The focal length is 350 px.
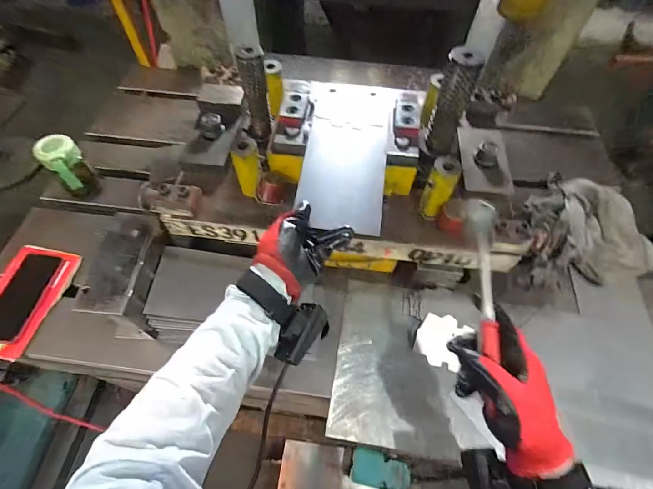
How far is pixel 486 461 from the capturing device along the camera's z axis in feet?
1.110

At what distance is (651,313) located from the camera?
63.2 cm

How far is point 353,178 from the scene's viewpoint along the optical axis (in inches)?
19.96

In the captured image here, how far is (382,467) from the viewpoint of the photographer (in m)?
1.119

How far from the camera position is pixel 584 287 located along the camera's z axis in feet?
2.099

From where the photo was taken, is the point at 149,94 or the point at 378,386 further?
the point at 149,94

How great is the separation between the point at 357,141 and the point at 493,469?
44.2 centimetres

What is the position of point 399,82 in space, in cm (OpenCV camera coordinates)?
(27.5, -61.5, 131.9)

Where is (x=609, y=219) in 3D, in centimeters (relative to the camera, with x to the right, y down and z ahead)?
(54.4, -4.8, 67.1)

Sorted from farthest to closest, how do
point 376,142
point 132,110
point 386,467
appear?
1. point 386,467
2. point 132,110
3. point 376,142

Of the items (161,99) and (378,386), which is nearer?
(378,386)

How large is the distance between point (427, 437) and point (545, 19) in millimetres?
911

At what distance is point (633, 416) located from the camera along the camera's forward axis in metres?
0.539

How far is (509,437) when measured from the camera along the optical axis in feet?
1.072

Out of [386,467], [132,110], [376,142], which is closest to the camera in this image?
[376,142]

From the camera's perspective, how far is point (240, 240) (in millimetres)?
594

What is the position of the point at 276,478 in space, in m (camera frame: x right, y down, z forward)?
(-0.176, 0.819, 1.219)

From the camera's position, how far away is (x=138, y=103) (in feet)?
3.023

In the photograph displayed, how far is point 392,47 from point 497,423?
170.3cm

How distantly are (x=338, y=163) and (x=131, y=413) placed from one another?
0.393m

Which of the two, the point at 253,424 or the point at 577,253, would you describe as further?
the point at 253,424

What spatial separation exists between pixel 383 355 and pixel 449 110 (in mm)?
396

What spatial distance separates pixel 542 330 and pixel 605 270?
0.590ft
